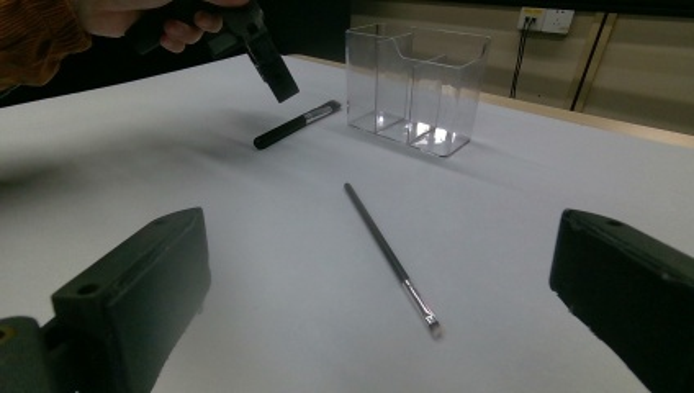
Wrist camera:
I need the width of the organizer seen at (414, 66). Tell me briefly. 128 millimetres
